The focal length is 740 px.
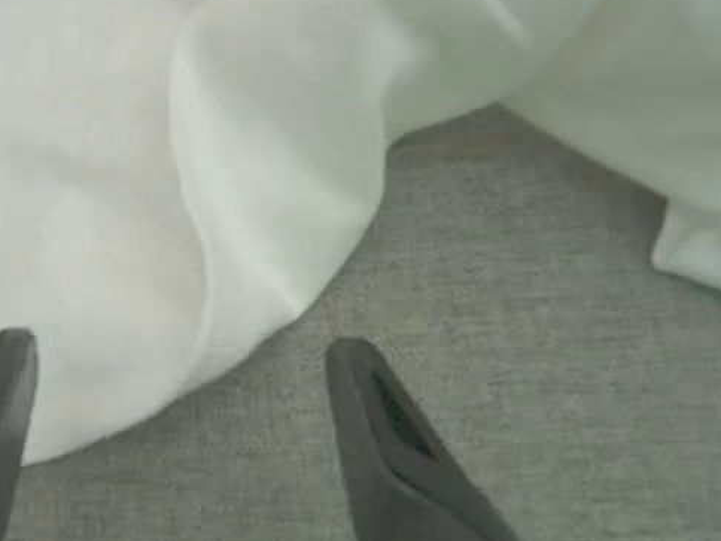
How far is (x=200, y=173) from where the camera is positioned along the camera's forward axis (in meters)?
0.13

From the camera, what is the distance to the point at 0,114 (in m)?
0.14

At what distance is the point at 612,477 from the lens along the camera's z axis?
0.415ft

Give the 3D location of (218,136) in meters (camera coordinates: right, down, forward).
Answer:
(-0.025, -0.025, 0.133)

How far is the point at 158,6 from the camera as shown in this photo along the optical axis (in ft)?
0.53

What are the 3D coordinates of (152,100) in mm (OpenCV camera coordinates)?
(-42, -36, 149)

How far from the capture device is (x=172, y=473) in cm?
12.2

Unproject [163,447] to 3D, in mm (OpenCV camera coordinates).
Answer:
(-34, 31, 124)

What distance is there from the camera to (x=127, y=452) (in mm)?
123

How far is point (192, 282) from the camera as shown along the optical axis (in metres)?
0.13

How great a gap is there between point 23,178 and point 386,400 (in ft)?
0.30

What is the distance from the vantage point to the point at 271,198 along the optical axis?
5.34 inches

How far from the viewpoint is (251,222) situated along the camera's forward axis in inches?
5.25
